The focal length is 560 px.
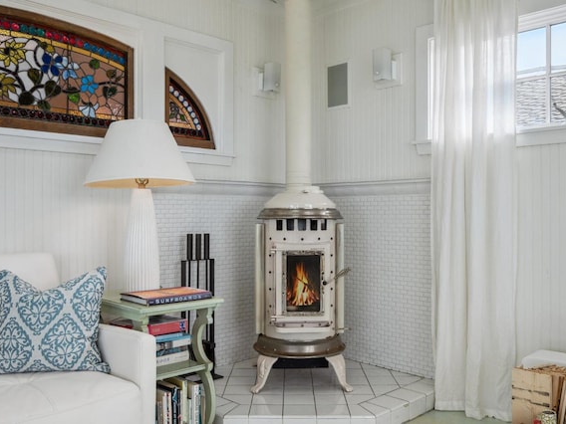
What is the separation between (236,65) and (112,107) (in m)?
1.07

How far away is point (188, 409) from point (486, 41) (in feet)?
8.72

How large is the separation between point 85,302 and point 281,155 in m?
2.23

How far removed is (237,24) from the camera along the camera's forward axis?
4152mm

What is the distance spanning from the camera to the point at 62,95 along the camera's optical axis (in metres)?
3.25

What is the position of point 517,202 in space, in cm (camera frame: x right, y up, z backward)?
(136, 5, -325)

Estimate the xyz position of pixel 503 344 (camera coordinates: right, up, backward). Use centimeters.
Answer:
(125, -75, -317)

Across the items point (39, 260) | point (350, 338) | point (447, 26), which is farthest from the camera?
point (350, 338)

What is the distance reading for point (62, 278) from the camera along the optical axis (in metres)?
3.23

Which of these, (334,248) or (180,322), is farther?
(334,248)

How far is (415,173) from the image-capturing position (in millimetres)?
3791

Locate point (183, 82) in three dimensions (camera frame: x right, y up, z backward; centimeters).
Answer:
(-67, 88, -384)

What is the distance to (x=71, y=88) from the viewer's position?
3289 mm

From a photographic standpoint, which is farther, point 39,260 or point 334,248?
point 334,248

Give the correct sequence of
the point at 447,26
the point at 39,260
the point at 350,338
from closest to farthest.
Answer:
the point at 39,260
the point at 447,26
the point at 350,338

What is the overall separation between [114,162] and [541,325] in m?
2.51

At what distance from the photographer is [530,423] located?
2.78 m

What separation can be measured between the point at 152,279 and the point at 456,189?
6.04 feet

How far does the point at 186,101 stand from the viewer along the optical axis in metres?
3.88

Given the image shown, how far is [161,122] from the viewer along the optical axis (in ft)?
10.0

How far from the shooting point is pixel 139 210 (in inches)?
121

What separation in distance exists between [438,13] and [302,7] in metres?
0.92
